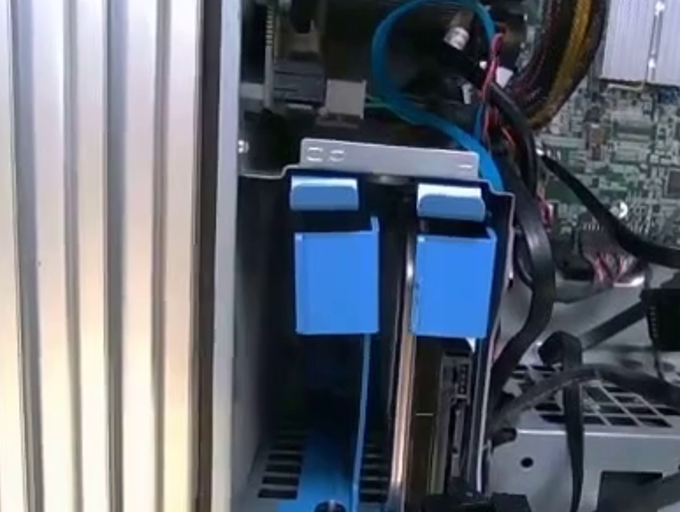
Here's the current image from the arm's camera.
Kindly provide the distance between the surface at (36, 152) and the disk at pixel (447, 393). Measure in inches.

Around 9.2 in, point to point.

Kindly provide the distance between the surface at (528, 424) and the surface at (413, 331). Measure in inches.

Around 3.6 in, point to point.

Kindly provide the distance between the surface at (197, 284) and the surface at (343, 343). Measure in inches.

Around 3.0 in, point to point.

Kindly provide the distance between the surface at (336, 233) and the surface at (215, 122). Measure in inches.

Around 1.5 in, point to point.

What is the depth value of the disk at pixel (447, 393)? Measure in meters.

That's 0.186 m.

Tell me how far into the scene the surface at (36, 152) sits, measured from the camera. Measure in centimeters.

Around 33.1 cm.

